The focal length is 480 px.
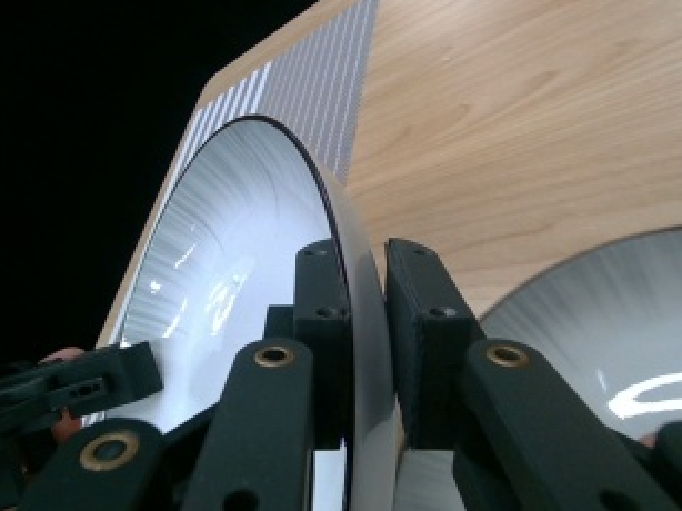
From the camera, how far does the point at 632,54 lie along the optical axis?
0.758ft

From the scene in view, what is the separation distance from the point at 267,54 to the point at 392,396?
547 mm

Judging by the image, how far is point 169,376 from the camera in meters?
0.209

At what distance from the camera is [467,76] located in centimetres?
30.3

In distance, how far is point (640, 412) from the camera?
0.493 feet

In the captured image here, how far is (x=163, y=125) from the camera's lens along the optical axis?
0.915 m

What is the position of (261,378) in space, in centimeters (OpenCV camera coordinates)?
(-1.1, 1.6, 6.3)

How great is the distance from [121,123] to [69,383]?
0.777 meters

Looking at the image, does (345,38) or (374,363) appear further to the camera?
(345,38)

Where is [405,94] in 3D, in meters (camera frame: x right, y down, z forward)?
(0.045, -0.113, 0.339)

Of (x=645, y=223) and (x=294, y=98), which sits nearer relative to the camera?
(x=645, y=223)

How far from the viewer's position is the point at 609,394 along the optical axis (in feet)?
0.514

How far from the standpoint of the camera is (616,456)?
0.052 metres

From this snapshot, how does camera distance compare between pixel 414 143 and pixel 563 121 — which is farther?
pixel 414 143

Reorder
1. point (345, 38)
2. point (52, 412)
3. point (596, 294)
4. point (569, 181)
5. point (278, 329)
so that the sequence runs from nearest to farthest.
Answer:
point (278, 329) → point (596, 294) → point (52, 412) → point (569, 181) → point (345, 38)

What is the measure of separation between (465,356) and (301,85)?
0.429 meters

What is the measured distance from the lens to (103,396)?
0.201 metres

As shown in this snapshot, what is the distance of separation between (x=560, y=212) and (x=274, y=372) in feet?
0.630

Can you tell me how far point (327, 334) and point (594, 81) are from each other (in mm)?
229

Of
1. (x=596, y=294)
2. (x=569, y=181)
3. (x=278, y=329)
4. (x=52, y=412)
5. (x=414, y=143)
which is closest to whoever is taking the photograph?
(x=278, y=329)

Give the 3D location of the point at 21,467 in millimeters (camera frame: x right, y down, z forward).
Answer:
(-128, 85, 188)

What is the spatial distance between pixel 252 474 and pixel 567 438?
3.5 cm

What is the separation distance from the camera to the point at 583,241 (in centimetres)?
20.7
